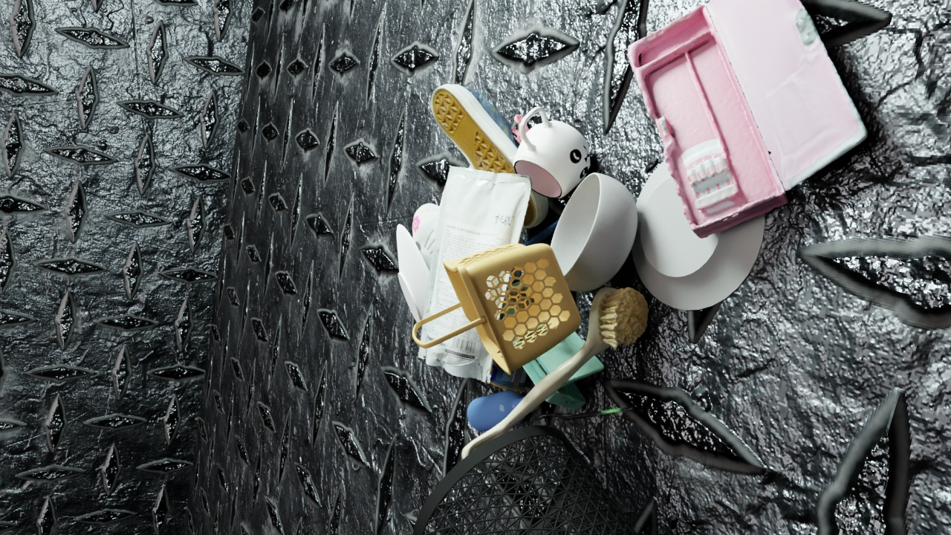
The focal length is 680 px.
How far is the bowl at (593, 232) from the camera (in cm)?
77.3
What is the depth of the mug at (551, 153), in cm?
83.7
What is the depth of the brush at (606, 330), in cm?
75.5
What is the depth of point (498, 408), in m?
0.904
